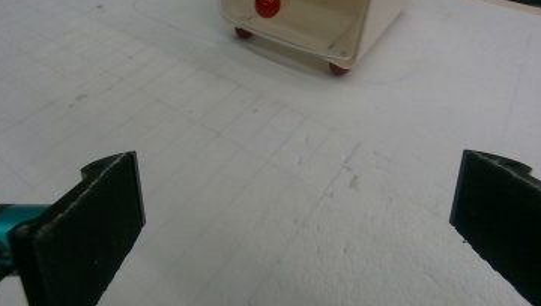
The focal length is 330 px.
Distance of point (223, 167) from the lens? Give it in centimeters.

Approximately 19.0 cm.

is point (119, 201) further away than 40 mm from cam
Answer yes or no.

Yes

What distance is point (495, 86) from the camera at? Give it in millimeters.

Its depth is about 252 mm.

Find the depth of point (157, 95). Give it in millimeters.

It's roughly 230 mm from the lens.

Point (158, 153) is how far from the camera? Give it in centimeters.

Roughly 19.5 cm from the viewpoint.

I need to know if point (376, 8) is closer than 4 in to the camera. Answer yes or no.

No

